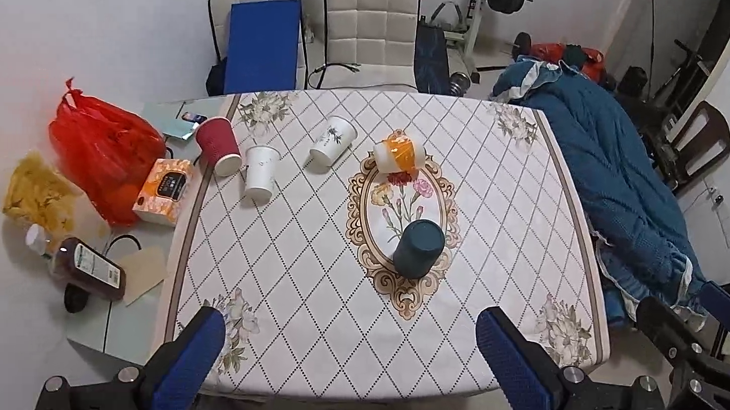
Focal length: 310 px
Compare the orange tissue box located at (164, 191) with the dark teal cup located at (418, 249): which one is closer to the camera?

the dark teal cup

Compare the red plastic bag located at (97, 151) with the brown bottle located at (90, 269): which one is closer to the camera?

the brown bottle

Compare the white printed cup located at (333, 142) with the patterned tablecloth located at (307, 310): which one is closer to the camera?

the patterned tablecloth

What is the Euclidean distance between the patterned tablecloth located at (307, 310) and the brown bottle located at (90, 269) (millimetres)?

392 millimetres

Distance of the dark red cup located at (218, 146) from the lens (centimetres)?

56.6 centimetres

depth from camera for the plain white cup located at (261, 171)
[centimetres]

54.7 centimetres

